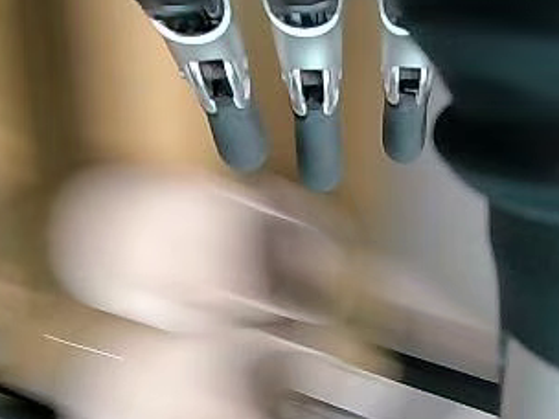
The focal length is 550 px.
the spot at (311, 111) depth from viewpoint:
157 mm
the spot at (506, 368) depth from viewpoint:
67 mm
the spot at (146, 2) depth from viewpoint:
113 mm
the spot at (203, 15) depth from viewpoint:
122 mm
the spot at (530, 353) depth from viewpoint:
64 mm
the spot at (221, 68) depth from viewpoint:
144 mm
